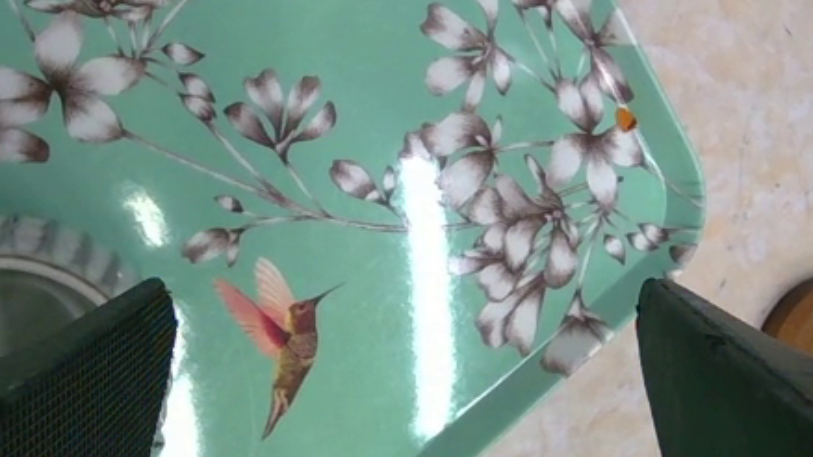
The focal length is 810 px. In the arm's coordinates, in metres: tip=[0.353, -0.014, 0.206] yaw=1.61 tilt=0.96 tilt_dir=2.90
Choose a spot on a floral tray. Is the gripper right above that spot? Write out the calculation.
Floral tray: at (203, 21)
Where the gripper would land: (238, 260)
Offset right in the picture ≈ -0.015 m
Offset up in the picture ≈ 0.094 m
Picture right, in the arm's axes = (cos(yaw), sin(yaw)) = (cos(1.61), sin(1.61)) = (-0.039, 0.999)
Picture up, in the arm's axes = (-sin(yaw), cos(yaw)) = (-0.999, -0.039)
Move = offset right · picture right + offset up · picture up = -0.015 · (-0.039, 0.999) + 0.094 · (-0.999, -0.039) = (-0.093, -0.019) m
Goal = tip + move = (0.353, -0.014) + (-0.093, -0.019) = (0.260, -0.033) m
Distance to move = √((-0.093)² + (-0.019)²) = 0.095 m
Lined up (within 0.02 m)? 0.095 ≥ 0.02, so no
